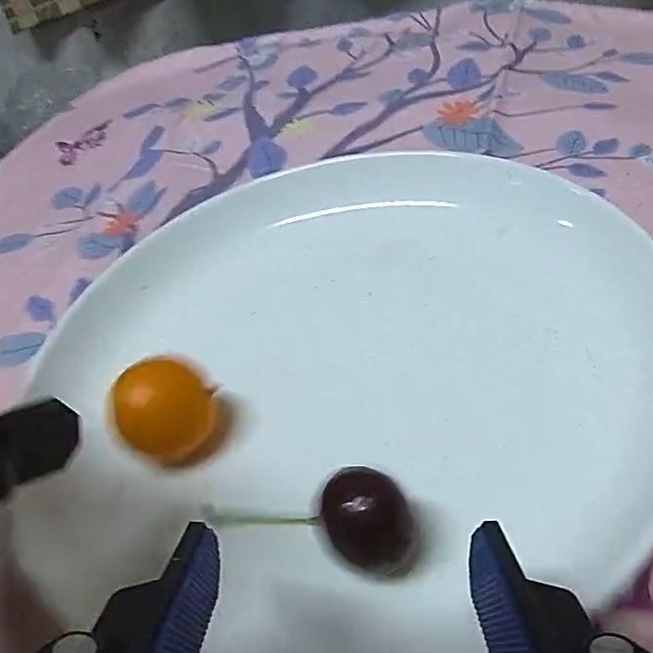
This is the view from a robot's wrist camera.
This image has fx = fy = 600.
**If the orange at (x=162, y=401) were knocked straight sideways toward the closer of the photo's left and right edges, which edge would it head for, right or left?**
left

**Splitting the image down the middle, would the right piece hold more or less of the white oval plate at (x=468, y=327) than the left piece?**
more

